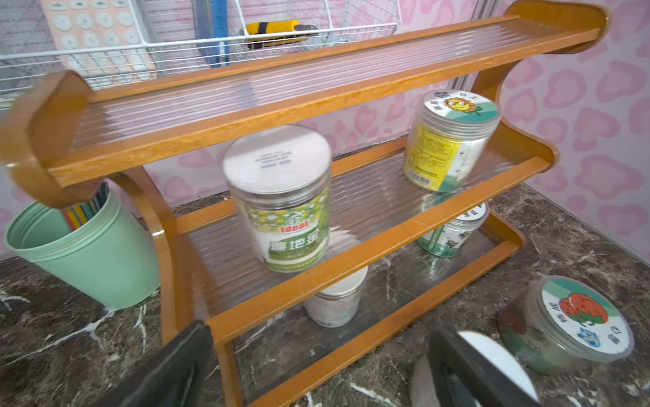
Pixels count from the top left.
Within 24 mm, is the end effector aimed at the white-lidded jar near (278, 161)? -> No
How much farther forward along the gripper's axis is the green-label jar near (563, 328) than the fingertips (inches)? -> 3.9 in
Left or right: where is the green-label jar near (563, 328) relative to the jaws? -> Right
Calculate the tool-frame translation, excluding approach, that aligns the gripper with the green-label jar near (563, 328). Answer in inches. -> Right: 10.4 in and down: 5.3 in
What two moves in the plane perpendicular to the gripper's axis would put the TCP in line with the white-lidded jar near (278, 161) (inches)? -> Left: 1.1 in and up: 1.5 in
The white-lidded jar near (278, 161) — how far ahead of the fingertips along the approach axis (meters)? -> 0.099 m
